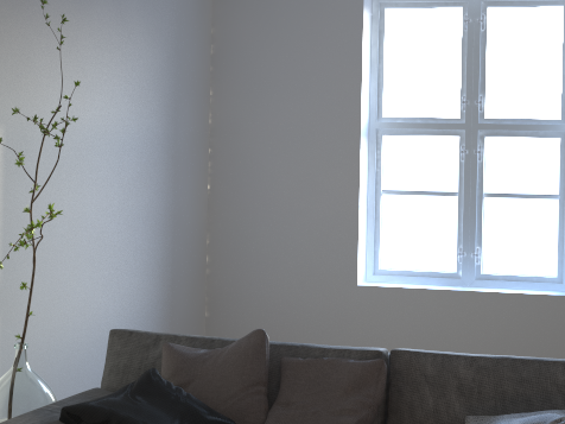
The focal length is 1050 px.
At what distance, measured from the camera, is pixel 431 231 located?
6.19 metres

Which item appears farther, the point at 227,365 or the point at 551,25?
the point at 551,25

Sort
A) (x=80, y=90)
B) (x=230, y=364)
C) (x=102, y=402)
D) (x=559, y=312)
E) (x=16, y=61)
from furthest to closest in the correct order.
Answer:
(x=559, y=312) > (x=80, y=90) > (x=16, y=61) > (x=230, y=364) > (x=102, y=402)

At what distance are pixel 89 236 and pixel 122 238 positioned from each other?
1.10 feet

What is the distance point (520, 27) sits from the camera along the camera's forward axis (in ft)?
19.6

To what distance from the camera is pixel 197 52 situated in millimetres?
6135

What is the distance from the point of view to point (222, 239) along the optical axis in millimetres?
6343

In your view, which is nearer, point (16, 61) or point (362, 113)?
point (16, 61)

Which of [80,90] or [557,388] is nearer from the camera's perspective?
[557,388]

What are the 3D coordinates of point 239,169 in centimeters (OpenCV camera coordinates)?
(-25, -25, 629)

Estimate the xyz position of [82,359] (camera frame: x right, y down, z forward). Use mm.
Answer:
(-918, 679, 5024)

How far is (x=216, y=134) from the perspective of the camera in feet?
20.8

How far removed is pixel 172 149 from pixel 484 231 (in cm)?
185

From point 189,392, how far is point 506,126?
2.99 m

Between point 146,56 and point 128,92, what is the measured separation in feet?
0.90

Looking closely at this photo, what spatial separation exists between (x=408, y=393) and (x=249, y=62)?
3063 millimetres

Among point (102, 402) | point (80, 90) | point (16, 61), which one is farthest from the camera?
point (80, 90)

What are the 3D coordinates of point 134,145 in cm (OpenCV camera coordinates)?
(-74, -34, 543)

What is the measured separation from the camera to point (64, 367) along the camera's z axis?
488 centimetres

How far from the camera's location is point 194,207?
6174mm

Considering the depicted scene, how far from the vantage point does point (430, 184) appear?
618 centimetres

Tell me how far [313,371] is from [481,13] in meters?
3.05

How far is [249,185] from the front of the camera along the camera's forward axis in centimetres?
628
